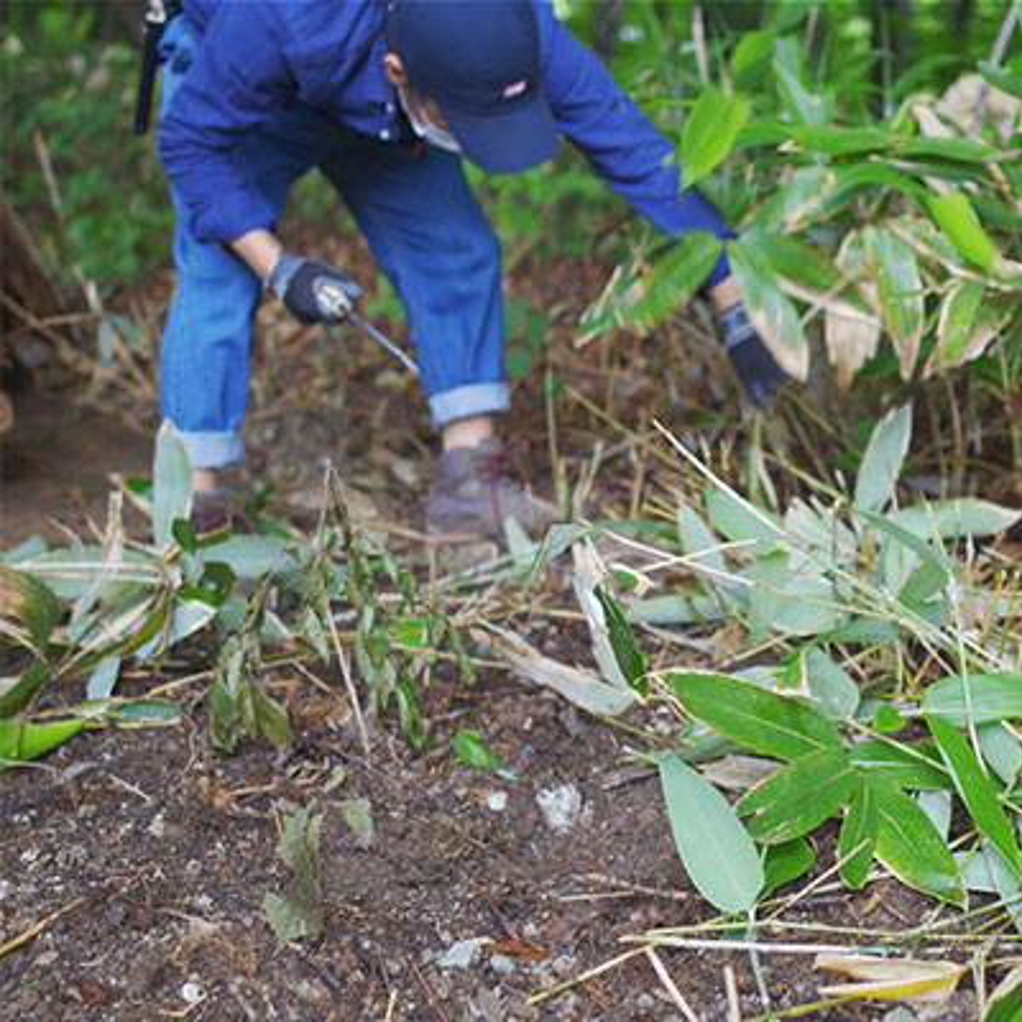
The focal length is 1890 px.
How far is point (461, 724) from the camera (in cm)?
185.9
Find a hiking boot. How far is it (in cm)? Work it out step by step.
Pixel: (484, 496)
Edges: (433, 484), (560, 517)
Apparent size = sqrt((560 - 433)^2 + (517 - 484)^2) = 131 px
Actual size: about 16.2 cm
Distance = focal length * actual size / apparent size = 1890 * 16.2 / 131 = 233.7 cm
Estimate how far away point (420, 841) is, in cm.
169.9
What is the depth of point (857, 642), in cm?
188.1
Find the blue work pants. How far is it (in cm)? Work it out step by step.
Pixel: (402, 244)
Edges: (172, 310), (494, 238)
Apparent size = sqrt((494 - 172)^2 + (310 - 238)^2) = 330 px
Actual size: about 40.9 cm
Distance = focal length * actual size / apparent size = 1890 * 40.9 / 330 = 234.2 cm
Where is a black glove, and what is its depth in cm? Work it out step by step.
Pixel: (749, 356)
Edges: (729, 307), (770, 402)
Apparent size = sqrt((770 - 729)^2 + (402 - 307)^2) = 103 px
Actual size: about 12.3 cm
Distance = focal length * actual size / apparent size = 1890 * 12.3 / 103 = 225.7 cm
